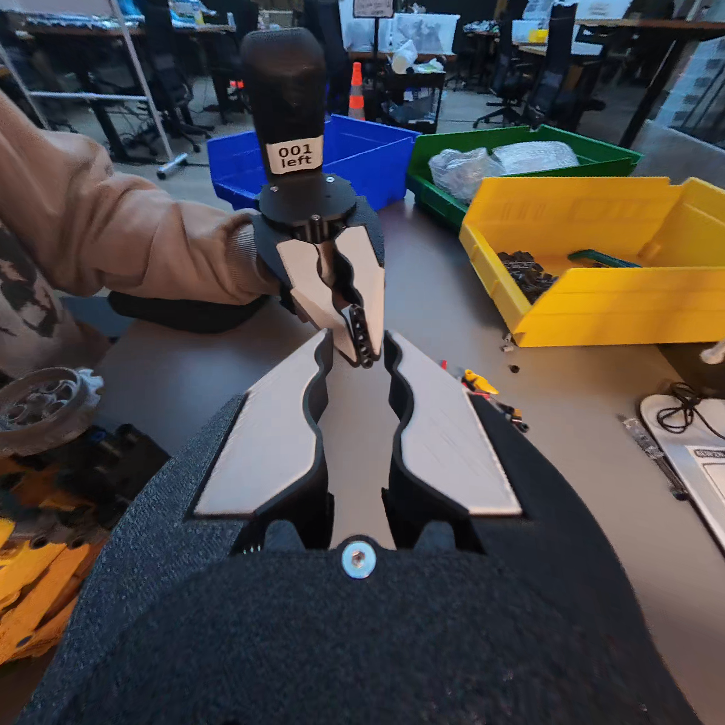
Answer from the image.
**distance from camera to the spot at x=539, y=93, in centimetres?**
The camera sees the spot at x=539, y=93 at a depth of 273 cm.

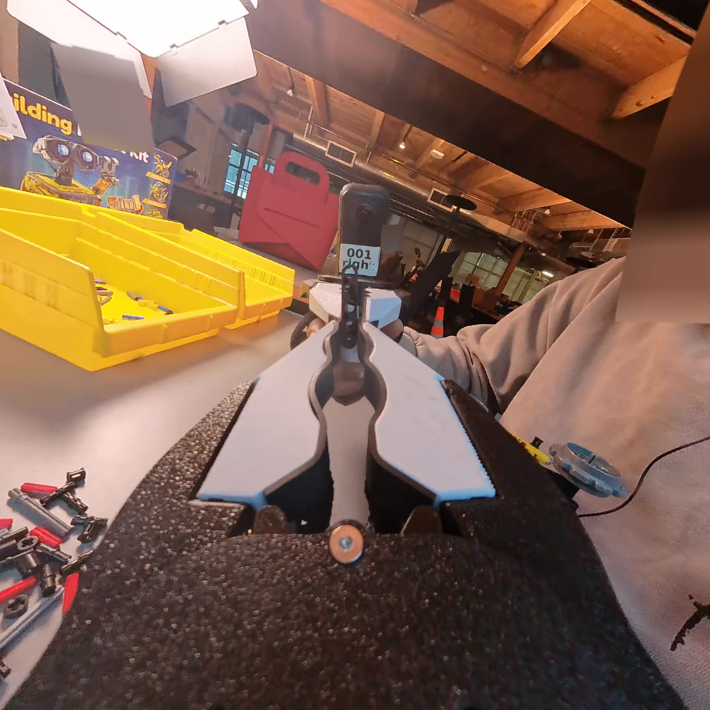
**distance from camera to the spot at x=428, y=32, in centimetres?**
The camera sees the spot at x=428, y=32 at a depth of 301 cm.

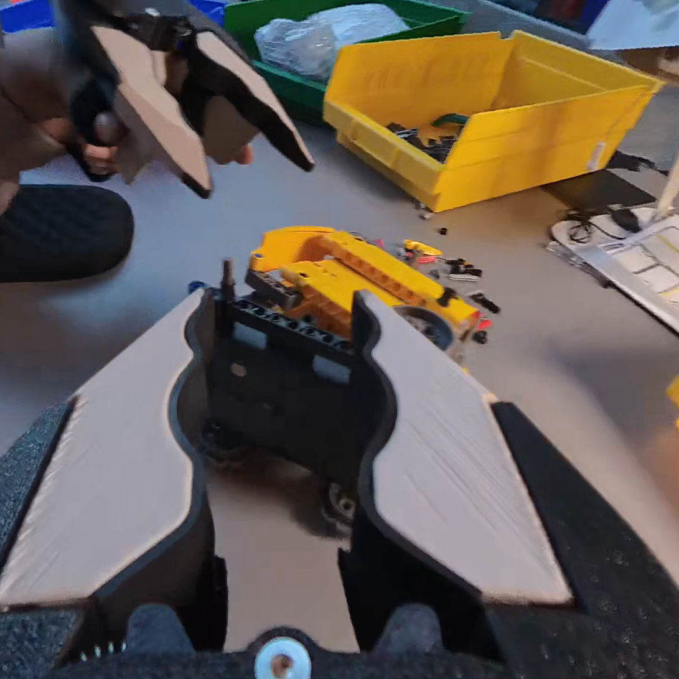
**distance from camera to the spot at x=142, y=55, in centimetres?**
The camera sees the spot at x=142, y=55 at a depth of 25 cm.

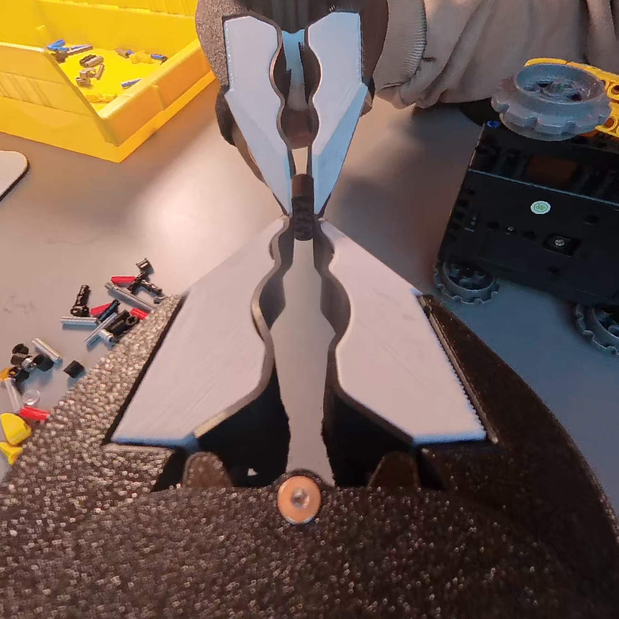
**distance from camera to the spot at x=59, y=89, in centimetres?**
The camera sees the spot at x=59, y=89 at a depth of 26 cm.

